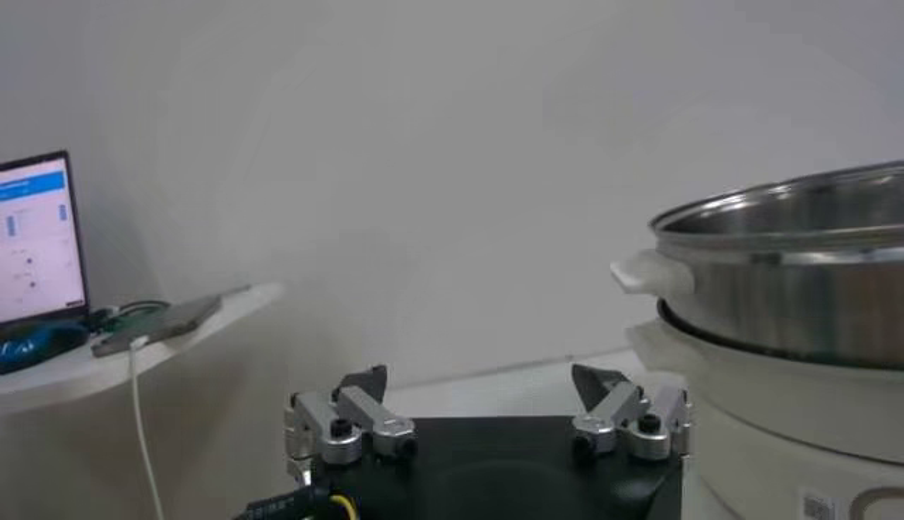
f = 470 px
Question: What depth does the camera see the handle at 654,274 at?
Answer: 0.333 meters.

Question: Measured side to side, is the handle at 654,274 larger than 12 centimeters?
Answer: Nope.

